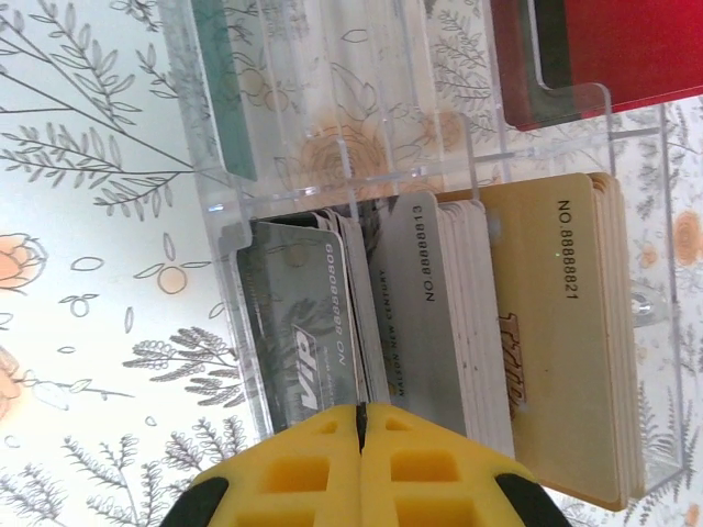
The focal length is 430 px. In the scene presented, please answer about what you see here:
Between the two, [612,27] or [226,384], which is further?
[226,384]

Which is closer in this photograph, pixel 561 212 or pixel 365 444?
pixel 365 444

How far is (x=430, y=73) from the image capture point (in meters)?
0.194

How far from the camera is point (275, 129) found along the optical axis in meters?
0.161

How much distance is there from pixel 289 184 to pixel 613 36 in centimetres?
11.1

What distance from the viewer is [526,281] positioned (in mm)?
104

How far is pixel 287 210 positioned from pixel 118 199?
0.058 metres

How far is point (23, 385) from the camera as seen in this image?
128 millimetres

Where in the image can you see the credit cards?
[439, 307]

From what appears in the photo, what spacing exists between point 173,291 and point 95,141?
0.176ft

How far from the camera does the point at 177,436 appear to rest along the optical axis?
15.0cm

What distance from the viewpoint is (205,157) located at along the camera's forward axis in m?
0.150

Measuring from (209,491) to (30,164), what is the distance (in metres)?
0.118

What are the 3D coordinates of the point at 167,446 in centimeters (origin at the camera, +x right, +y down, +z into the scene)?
(-6.5, 6.4, 14.9)

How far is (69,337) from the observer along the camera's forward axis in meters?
0.133

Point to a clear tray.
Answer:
(483, 143)

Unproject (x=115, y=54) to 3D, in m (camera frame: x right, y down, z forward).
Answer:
(-0.076, -0.067, 0.135)

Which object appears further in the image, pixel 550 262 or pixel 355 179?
pixel 355 179

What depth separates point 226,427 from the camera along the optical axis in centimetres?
15.8
